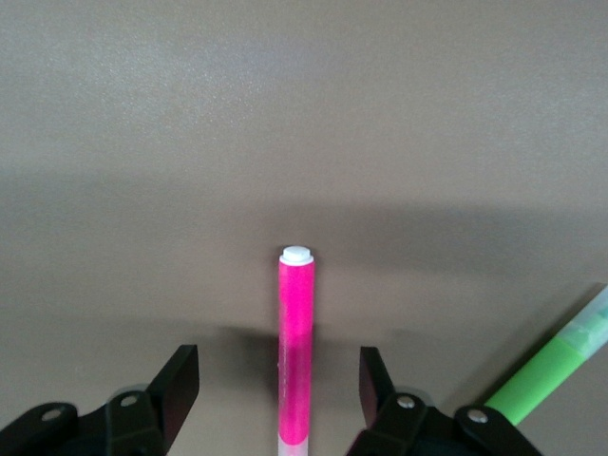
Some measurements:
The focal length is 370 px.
### Point (514,370) vs point (495,411): is the first one nearer the camera?
No.

### I'm trying to tell which is farther from the camera, point (461,430) or point (215,280).
Point (215,280).

### Say whether point (372,436) sits closer to the lens than point (214,47) does.
Yes.

### Find the distance between point (495,411) and point (214,47).
6.6 in.

